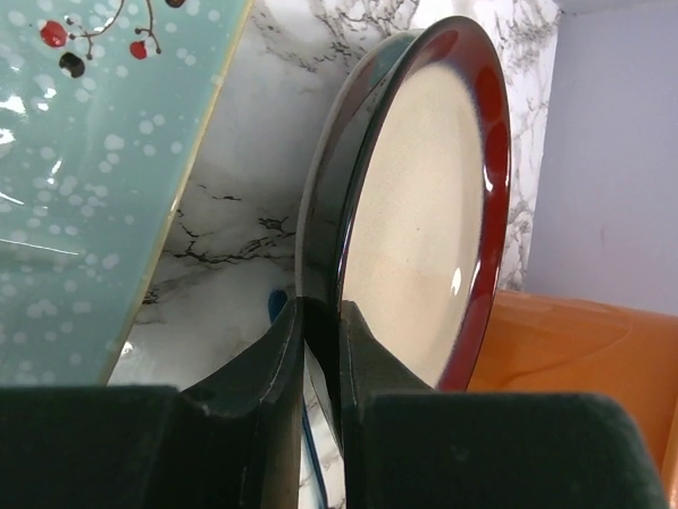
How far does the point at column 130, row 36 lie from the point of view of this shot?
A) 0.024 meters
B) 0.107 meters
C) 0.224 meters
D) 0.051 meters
B)
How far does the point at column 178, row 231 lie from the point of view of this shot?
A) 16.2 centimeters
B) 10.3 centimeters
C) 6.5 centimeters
A)
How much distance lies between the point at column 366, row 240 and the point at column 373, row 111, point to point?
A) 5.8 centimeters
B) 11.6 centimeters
A)
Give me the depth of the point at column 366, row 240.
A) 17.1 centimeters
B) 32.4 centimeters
A)
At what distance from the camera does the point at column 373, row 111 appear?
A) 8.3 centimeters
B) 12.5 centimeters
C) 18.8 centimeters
B)
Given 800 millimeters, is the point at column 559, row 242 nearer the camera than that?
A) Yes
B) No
A)
